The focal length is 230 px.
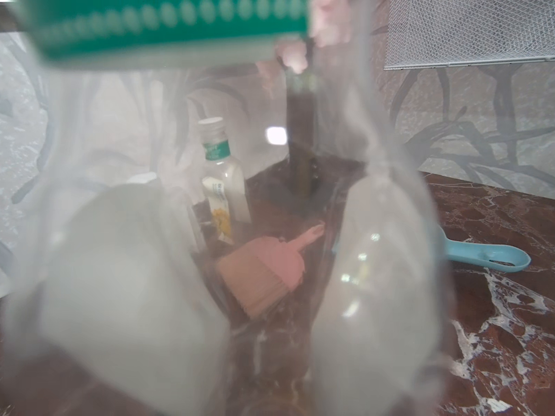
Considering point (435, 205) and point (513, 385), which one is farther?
point (435, 205)

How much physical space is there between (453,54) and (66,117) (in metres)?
0.748

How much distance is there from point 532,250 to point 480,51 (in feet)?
1.135

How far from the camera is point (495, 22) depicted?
422 mm

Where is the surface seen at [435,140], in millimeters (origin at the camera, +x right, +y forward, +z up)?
(386, 585, 156)

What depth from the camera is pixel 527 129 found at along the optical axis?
466 millimetres

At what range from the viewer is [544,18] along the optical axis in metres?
0.377

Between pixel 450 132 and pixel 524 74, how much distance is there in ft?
0.468

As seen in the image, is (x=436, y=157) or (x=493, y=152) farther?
(x=436, y=157)

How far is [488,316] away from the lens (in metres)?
0.270

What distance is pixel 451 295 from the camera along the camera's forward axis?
0.295 meters

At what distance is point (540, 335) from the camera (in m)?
0.248

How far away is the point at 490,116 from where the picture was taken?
497 mm

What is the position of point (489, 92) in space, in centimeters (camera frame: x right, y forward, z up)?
(42.7, 48.3, 21.9)

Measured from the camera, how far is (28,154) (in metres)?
0.382

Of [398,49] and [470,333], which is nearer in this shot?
[470,333]

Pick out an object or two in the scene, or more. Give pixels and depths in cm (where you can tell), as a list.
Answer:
- blue scoop (489,257): 29.4 cm
- pink brush (266,273)

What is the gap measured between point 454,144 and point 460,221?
249mm
